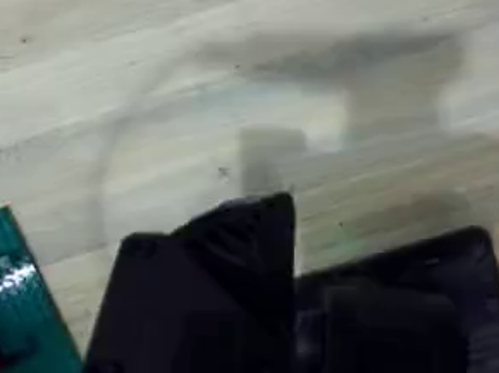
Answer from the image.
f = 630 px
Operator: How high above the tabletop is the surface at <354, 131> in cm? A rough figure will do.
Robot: It's 0 cm up.
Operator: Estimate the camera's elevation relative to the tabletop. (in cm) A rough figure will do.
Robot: It's 43 cm up.
